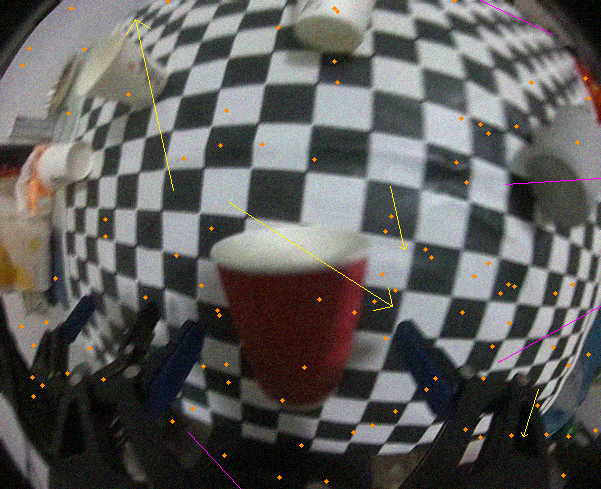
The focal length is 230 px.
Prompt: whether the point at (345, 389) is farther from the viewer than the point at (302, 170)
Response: yep

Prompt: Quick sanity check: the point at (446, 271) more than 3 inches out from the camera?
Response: yep

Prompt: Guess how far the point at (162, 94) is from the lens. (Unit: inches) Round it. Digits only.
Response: 7

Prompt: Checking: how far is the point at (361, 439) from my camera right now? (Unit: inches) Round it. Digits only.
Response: 8

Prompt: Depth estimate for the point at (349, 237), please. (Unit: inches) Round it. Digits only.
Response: 7

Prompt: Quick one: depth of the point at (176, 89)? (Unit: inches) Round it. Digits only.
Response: 6

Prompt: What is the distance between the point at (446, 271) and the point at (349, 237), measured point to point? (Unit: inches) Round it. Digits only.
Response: 3

